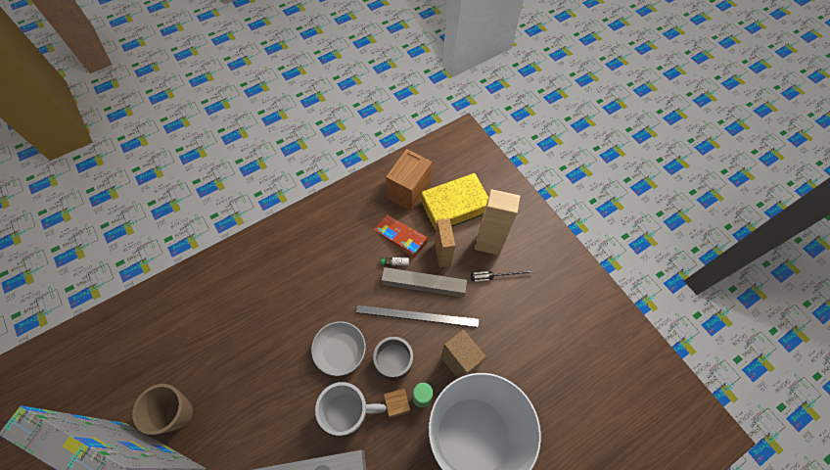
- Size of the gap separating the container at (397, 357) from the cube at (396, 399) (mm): 19 mm
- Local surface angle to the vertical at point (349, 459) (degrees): 90°
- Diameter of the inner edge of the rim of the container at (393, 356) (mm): 55 mm
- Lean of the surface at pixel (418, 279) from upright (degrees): 89°
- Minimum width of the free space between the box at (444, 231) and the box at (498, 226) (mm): 49 mm
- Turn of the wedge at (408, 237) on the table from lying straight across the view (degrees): 38°
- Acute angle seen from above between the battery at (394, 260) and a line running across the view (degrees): 1°
